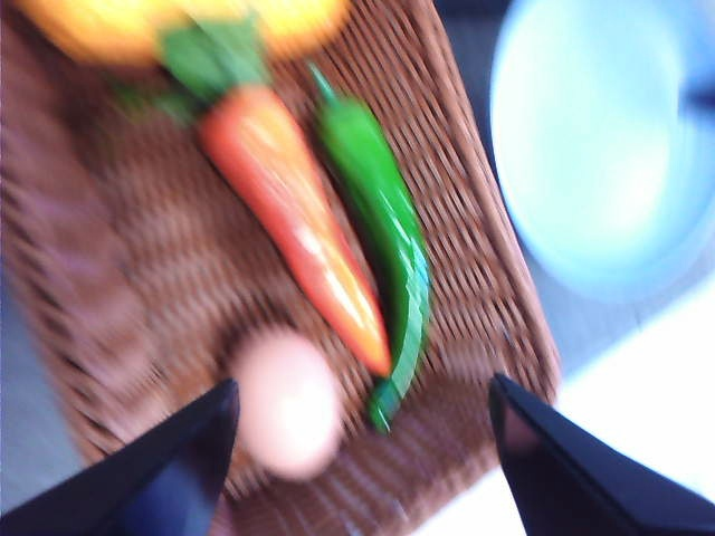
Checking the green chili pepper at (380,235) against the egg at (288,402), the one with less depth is the egg.
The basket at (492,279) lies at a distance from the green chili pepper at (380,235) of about 62 millimetres.
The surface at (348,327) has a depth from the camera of 242 millimetres.
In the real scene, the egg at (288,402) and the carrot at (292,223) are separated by 76 millimetres, point to point.
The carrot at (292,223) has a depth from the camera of 223 millimetres.
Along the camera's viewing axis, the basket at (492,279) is 258 millimetres out.
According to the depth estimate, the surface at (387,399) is 261 millimetres from the camera.
